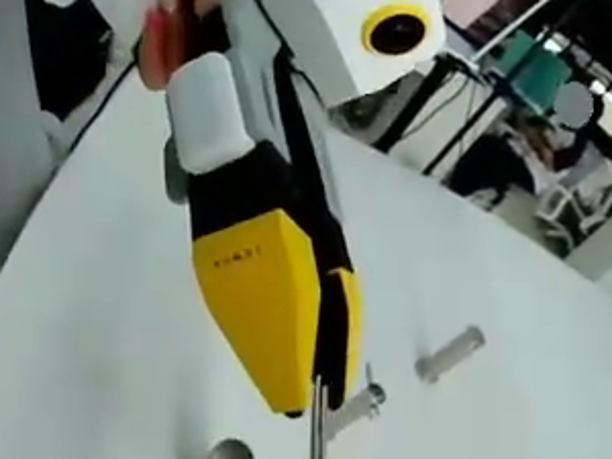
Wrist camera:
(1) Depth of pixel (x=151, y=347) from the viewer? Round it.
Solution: 25 centimetres
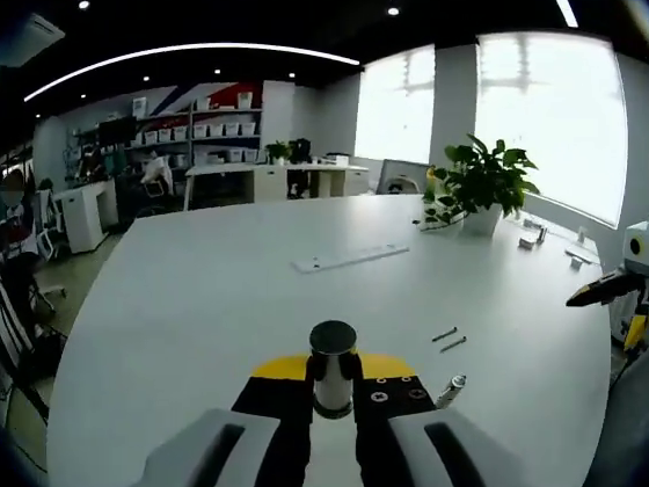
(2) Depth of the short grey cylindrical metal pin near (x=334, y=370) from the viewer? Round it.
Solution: 10 centimetres
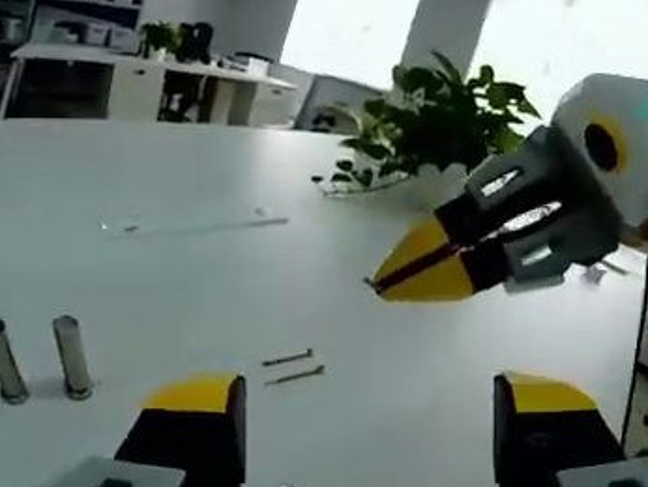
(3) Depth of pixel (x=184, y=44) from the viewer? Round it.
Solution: 311 centimetres
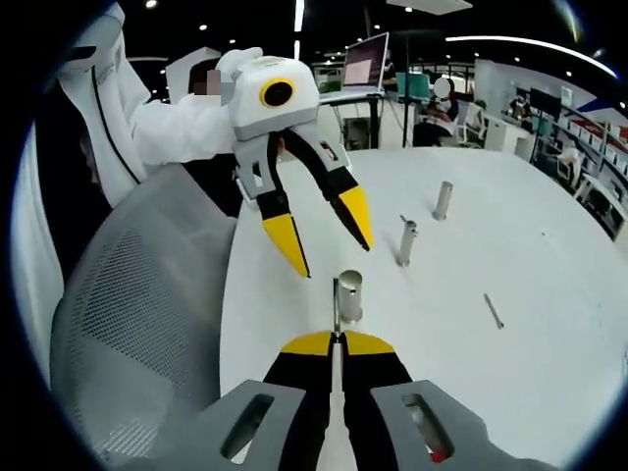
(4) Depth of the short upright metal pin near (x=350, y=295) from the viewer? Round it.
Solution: 17 centimetres
